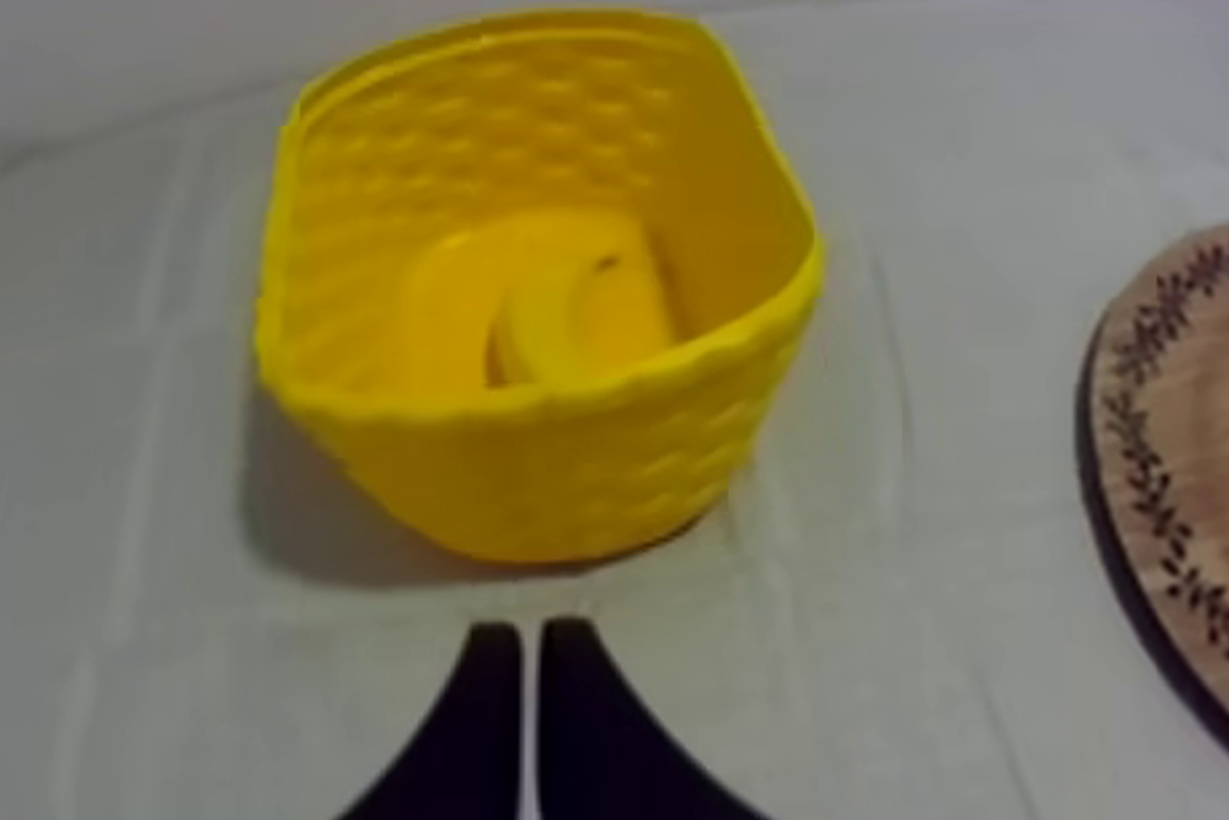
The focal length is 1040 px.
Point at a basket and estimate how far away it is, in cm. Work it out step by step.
Pixel: (528, 464)
Edge pixels: (261, 288), (820, 288)
Size in pixels = 820 − 261 = 559 px
Physical size ≈ 19.3 cm
Distance from the camera = focal length × physical size ÷ size in pixels = 1040 × 19.3 ÷ 559 = 35.9 cm
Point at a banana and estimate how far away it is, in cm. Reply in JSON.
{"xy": [582, 317], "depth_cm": 47.1}
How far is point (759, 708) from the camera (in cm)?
35.5
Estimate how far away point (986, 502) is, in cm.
38.9
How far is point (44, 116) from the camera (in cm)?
66.5
